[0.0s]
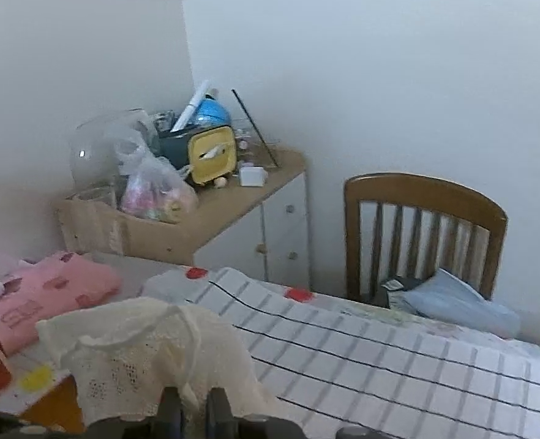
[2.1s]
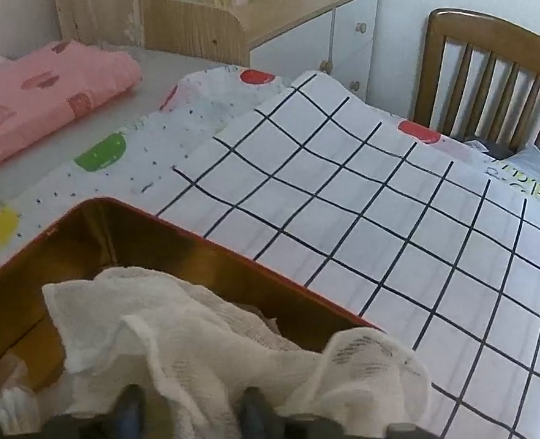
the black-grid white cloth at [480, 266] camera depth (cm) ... 30.1
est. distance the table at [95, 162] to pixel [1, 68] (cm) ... 32.5
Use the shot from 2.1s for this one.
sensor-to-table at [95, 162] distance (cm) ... 36.2
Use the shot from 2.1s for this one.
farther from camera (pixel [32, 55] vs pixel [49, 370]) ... pixel [32, 55]
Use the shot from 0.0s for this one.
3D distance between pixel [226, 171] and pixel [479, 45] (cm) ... 73.4
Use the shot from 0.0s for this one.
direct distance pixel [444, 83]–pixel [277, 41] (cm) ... 46.0
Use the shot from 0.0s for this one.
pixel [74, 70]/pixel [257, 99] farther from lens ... pixel [257, 99]
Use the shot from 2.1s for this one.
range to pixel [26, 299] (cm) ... 21.5
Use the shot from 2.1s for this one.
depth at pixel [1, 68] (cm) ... 53.3
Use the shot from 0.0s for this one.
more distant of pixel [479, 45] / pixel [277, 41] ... pixel [277, 41]
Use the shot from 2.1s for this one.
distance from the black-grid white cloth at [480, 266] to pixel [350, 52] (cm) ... 68.7
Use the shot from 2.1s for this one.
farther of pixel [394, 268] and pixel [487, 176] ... pixel [487, 176]
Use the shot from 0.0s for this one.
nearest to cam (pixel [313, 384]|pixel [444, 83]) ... pixel [313, 384]
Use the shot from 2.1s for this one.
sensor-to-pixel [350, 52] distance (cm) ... 87.9
